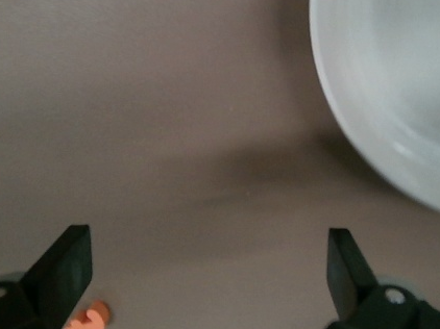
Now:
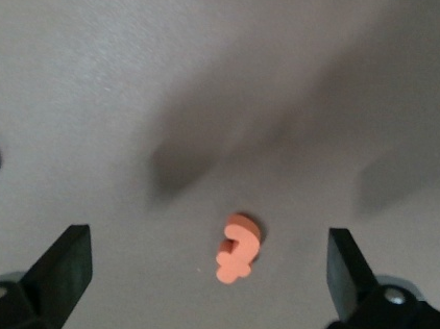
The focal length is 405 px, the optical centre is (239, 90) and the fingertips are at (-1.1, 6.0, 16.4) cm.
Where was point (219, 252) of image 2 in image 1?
[75, 318]
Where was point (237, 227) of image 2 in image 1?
[93, 312]
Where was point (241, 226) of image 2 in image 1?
[96, 311]
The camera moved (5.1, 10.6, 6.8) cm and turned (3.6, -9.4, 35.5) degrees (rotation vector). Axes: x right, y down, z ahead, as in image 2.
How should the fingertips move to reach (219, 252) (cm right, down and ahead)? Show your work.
Match in image 1: (75, 318)
Lens distortion: small
Corrected for the turn = (75, 318) rotated by (-3.6, 9.4, -35.5) degrees = (309, 381)
Disparity in y = 381 - 252 = 129 px
Pixels from centre = 381 - 90 = 291 px
Depth = (focal length × move down - pixels from centre × move ahead) / disparity = (405 × 10.6 - 291 × 6.8) / 129 = (4293 - 1978.8) / 129 = 2314.2 / 129 = 17.9 cm
Right of the camera = (x - centre x) × depth / focal length = (219 - 239) × 17.9 / 405 = -0.9 cm
Down from the camera = (y - centre y) × depth / focal length = (252 - 90) × 17.9 / 405 = 7.2 cm
Offset = (right, down, depth) - fingertips = (-0.9, 7.2, 17.9) - (-1.1, 6.0, 16.4) = (0.2, 1.2, 1.5) cm
Would the fingertips close on that exact spot? maybe
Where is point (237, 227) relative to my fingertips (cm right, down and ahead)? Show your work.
Match in image 1: (93, 312)
Lens distortion: small
Corrected for the turn = (93, 312) rotated by (-3.6, 9.4, -35.5) degrees = (321, 366)
Disparity in y = 366 - 227 = 139 px
Pixels from centre = 366 - 90 = 276 px
Depth = (focal length × move down - pixels from centre × move ahead) / disparity = (405 × 10.6 - 276 × 6.8) / 139 = (4293 - 1876.8) / 139 = 2416.2 / 139 = 17.4 cm
Right of the camera = (x - centre x) × depth / focal length = (237 - 239) × 17.4 / 405 = -0.1 cm
Down from the camera = (y - centre y) × depth / focal length = (227 - 90) × 17.4 / 405 = 5.9 cm
Offset = (right, down, depth) - fingertips = (-0.1, 5.9, 17.4) - (-1.1, 6.0, 16.4) = (1.0, -0.1, 1.0) cm
Would the fingertips close on that exact spot? maybe
